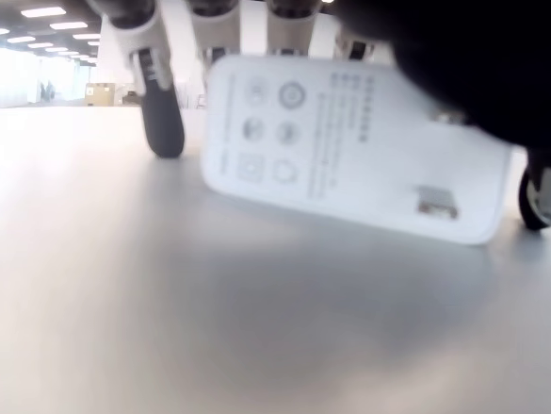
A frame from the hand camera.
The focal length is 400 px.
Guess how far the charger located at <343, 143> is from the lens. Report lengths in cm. Approximately 8.6 cm
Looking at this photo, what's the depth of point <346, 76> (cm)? Approximately 8.3 cm
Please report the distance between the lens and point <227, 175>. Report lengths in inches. Approximately 3.8 in
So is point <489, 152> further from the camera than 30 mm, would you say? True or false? True
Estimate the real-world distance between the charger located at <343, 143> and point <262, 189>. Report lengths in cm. Approximately 2.3 cm
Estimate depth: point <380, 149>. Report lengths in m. Approximately 0.084 m
